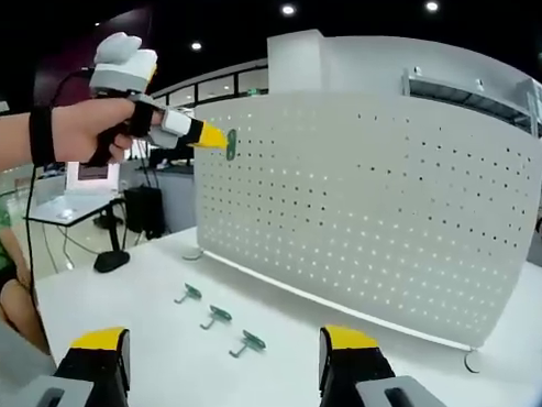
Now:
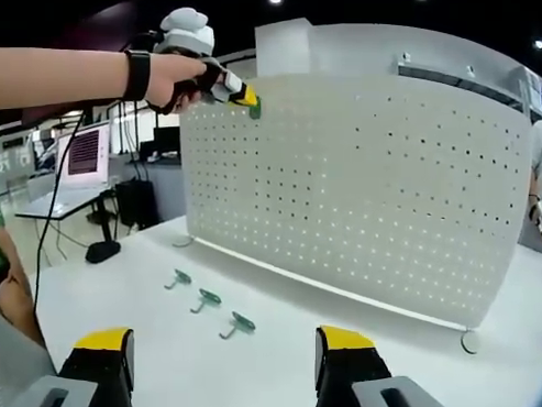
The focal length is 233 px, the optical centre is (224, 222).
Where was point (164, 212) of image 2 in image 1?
[172, 221]
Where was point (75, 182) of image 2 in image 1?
[84, 187]
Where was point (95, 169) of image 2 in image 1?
[105, 176]
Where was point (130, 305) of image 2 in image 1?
[138, 317]
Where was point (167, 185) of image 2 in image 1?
[176, 193]
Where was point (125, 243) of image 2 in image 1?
[135, 254]
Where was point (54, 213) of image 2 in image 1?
[62, 219]
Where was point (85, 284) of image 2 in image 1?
[92, 293]
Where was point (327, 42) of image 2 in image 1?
[338, 53]
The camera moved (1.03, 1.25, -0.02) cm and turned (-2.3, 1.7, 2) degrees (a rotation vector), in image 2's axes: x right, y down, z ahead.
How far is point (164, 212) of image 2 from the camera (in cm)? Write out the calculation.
In image 1: (172, 221)
Lens distortion: small
Corrected for the turn = (172, 221) rotated by (2.3, -1.7, -2) degrees = (164, 214)
Parallax in y = 214 − 212 = 2 px, too small to triangulate
Estimated depth ≈ 264.9 cm
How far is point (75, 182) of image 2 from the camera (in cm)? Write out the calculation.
In image 1: (84, 187)
Lens distortion: too large to triangulate
Estimated depth ≈ 76.8 cm
